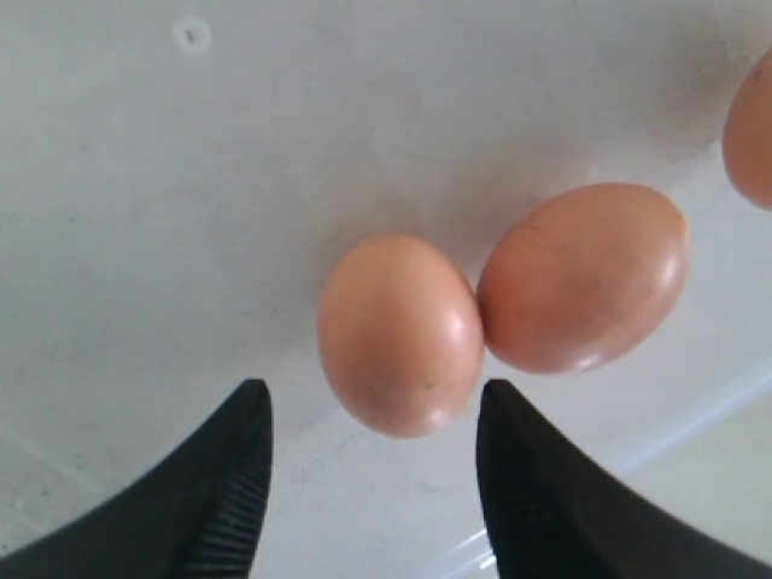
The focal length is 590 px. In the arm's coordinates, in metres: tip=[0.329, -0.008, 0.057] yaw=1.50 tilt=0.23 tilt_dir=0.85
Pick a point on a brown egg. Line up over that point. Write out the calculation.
Brown egg: pixel (585, 276)
Spot straight below the gripper: (366, 368)
Offset right in the picture ≈ 0.053 m
Offset up in the picture ≈ 0.017 m
Picture right, in the arm's axes = (cos(yaw), sin(yaw)) = (cos(1.50), sin(1.50)) = (0.071, 0.997)
Picture up, in the arm's axes = (-sin(yaw), cos(yaw)) = (-0.997, 0.071)
Move = offset right * picture right + offset up * picture up = 0.053 * (0.071, 0.997) + 0.017 * (-0.997, 0.071) = (-0.013, 0.054) m
Target = tip + move = (0.329, -0.008) + (-0.013, 0.054) = (0.316, 0.046) m
Length of the move = sqrt((-0.013)^2 + 0.054^2) = 0.056 m
Lined up already (within 0.02 m)? 0.056 >= 0.02, so no
